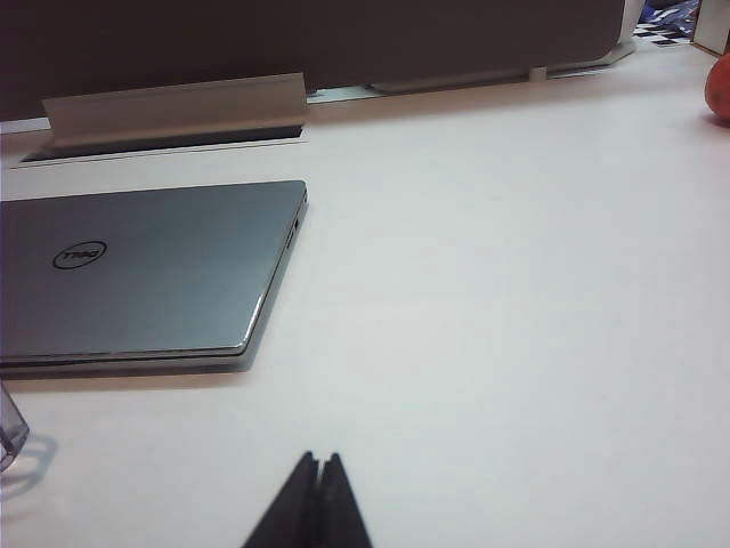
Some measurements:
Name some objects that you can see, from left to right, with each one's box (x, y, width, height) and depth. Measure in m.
1. gray laptop: [0, 182, 307, 196], 0.365 m
2. clear glass: [0, 381, 30, 91], 0.240 m
3. black monitor: [0, 0, 624, 120], 0.700 m

